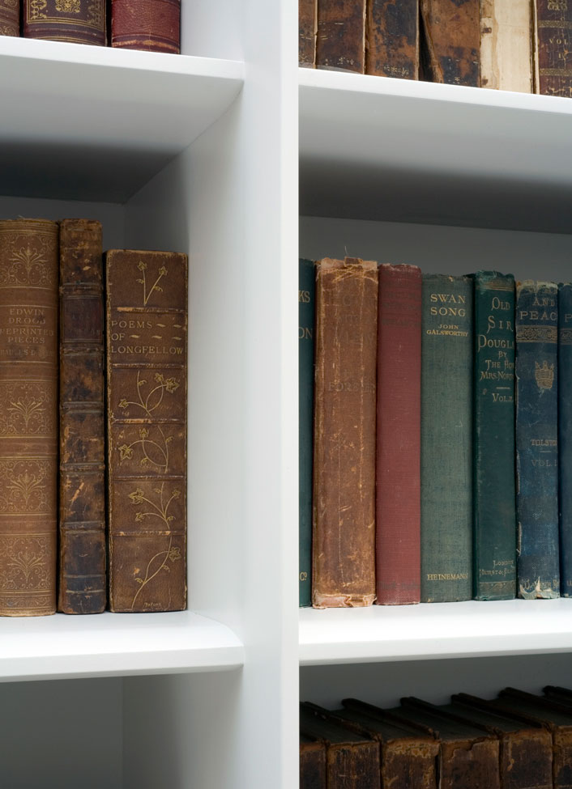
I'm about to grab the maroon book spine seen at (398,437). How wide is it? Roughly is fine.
2 cm.
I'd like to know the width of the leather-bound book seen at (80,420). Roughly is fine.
2 cm.
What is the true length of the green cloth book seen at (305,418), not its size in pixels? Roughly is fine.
19 cm.
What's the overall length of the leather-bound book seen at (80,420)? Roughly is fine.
22 cm.
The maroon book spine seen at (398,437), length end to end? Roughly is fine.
19 cm.
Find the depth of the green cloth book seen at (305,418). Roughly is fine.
80 cm.
